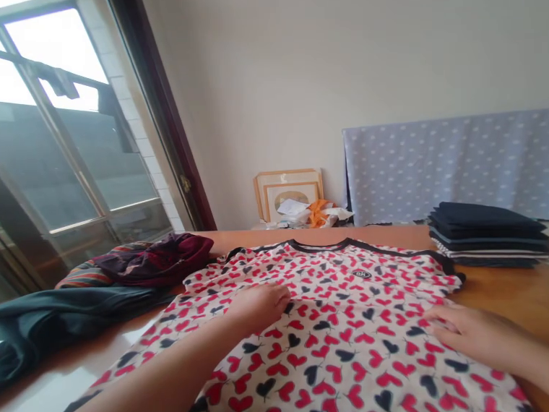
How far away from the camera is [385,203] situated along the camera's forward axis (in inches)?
52.40

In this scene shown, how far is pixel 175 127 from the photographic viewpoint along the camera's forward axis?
4.616ft

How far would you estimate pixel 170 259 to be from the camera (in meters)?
0.65

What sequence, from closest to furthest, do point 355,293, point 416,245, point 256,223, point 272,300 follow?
point 272,300, point 355,293, point 416,245, point 256,223

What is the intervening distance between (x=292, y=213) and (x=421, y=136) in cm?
91.0

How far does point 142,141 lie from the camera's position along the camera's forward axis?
1.48 metres

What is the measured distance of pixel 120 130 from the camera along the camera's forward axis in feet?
7.90

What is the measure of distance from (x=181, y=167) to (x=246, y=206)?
1.813ft

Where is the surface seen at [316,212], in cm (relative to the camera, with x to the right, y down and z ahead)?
(26.1, 6.0, 140.7)

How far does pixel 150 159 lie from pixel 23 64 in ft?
4.24

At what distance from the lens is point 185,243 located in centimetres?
68.4

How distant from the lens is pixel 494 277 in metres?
0.45

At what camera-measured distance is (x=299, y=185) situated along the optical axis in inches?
62.19

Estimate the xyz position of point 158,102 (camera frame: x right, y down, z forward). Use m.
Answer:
(-0.594, -0.712, 1.315)

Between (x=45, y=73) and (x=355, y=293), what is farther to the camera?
(x=45, y=73)

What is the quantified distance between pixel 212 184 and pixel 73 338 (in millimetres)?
1394

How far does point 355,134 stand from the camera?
119.8 centimetres

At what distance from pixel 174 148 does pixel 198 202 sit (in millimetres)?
445

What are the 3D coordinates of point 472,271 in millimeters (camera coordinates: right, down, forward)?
(453, 200, 477)

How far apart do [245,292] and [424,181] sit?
129.7 centimetres

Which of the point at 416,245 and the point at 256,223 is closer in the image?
the point at 416,245

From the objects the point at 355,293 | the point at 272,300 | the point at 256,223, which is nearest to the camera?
the point at 272,300
